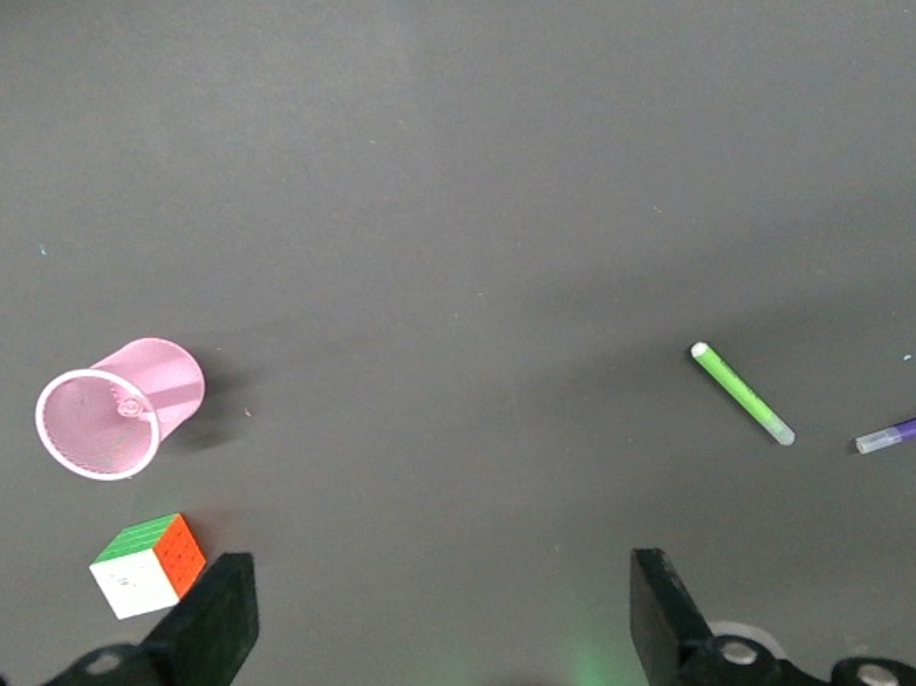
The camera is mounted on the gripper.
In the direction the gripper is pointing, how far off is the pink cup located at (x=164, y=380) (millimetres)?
346 millimetres
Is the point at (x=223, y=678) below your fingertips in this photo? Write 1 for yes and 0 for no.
1
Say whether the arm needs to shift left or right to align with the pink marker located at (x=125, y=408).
Left
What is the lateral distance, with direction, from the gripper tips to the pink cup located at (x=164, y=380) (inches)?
Left 9.7 inches
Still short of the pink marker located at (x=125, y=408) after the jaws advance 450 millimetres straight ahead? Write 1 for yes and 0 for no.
0
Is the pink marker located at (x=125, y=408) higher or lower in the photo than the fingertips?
Higher
